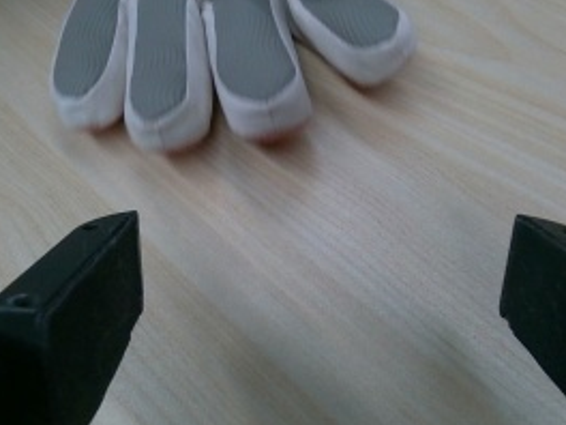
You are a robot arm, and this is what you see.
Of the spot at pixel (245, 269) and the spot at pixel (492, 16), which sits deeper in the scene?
the spot at pixel (492, 16)

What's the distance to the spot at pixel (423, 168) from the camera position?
14.6 centimeters

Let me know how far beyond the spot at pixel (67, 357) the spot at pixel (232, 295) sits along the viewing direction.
6.7 centimeters

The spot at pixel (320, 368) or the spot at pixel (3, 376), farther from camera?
the spot at pixel (320, 368)

